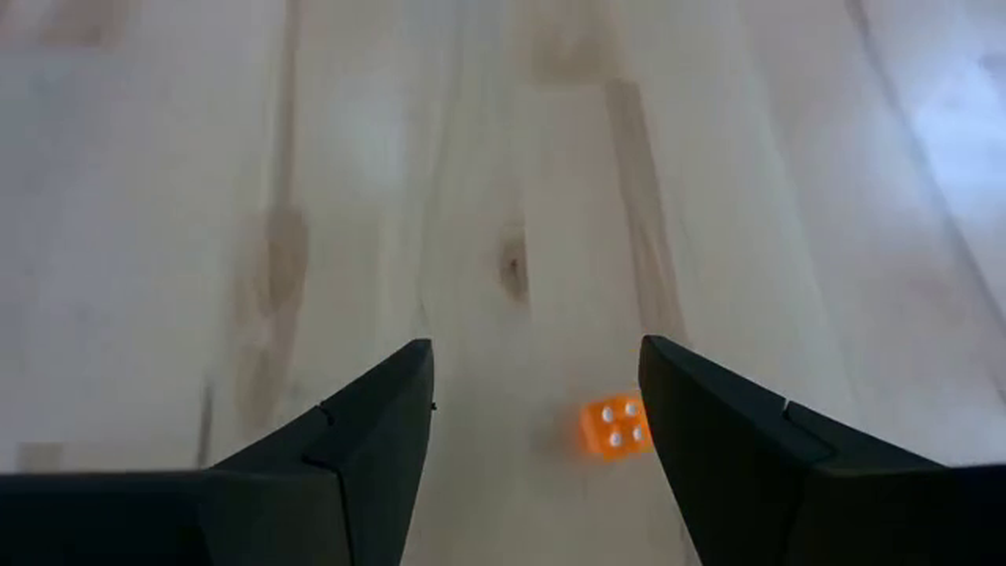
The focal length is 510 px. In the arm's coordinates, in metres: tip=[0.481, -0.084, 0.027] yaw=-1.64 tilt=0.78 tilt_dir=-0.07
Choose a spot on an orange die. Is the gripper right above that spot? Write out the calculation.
Orange die: at (613, 417)
Spot straight below the gripper: (539, 399)
Offset right in the image ~ 0.019 m
Offset up in the image ~ -0.006 m
Image right, in the arm's axes = (cos(yaw), sin(yaw)) = (cos(-1.64), sin(-1.64)) = (-0.069, -0.998)
Image up, in the arm's axes = (-sin(yaw), cos(yaw)) = (0.998, -0.069)
Move = offset right * image right + offset up * image up = 0.019 * (-0.069, -0.998) + (-0.006) * (0.998, -0.069) = (-0.007, -0.019) m
New position = tip + move = (0.481, -0.084) + (-0.007, -0.019) = (0.474, -0.103) m
Length of the move = sqrt((-0.007)**2 + (-0.019)**2) = 0.02025 m
Lined up (within 0.02 m)? 0.02025 >= 0.02, so no
